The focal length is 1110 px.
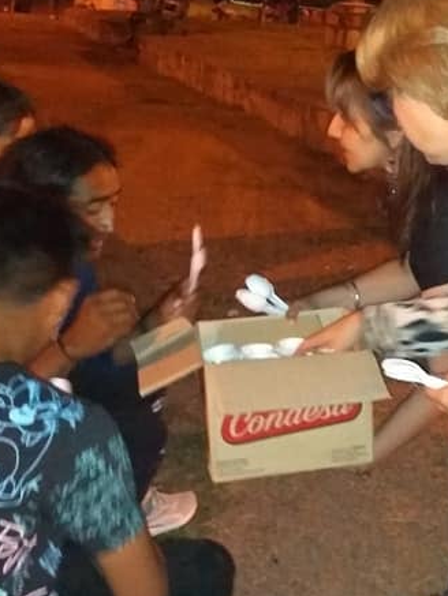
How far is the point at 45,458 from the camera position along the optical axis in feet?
6.05

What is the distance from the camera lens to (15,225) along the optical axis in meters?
2.04

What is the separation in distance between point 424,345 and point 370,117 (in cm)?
67

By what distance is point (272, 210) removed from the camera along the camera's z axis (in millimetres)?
8709

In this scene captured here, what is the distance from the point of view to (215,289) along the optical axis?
6761 millimetres

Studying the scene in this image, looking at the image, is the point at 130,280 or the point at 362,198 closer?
the point at 130,280

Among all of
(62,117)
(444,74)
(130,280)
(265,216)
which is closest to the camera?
(444,74)

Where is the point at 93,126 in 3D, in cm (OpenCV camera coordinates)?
(-144, -191, 1253)

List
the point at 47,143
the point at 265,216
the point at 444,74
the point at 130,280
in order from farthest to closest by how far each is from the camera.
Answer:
the point at 265,216, the point at 130,280, the point at 47,143, the point at 444,74

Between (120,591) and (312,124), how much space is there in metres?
9.61

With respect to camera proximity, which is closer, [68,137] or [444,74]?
[444,74]

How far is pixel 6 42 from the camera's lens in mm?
21259

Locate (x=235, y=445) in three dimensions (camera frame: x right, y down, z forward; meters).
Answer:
(0.03, 0.37, 2.77)

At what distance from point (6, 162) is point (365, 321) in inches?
50.0

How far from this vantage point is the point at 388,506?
167 inches

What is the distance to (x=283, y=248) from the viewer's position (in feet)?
25.0

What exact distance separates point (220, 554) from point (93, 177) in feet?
4.06

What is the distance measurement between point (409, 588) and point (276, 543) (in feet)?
1.74

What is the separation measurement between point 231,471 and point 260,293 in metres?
0.51

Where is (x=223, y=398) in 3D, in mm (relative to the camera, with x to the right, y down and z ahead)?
(-1, 244, 2667)

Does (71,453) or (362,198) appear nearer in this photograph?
(71,453)

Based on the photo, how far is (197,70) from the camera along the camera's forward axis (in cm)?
1595

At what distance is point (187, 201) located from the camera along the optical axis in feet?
29.6
